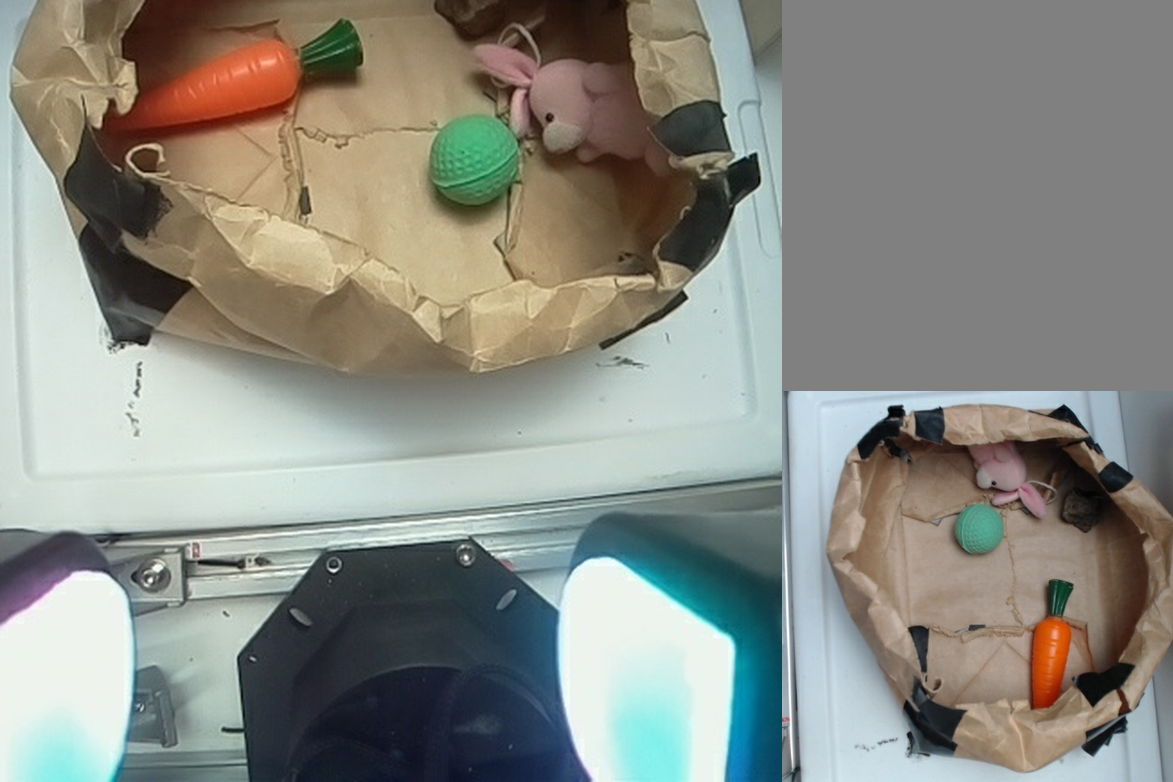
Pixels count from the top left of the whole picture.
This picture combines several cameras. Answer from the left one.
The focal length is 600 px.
Could you tell me whether the ball at (x=474, y=160) would fit into a gap 20 mm wide?
no
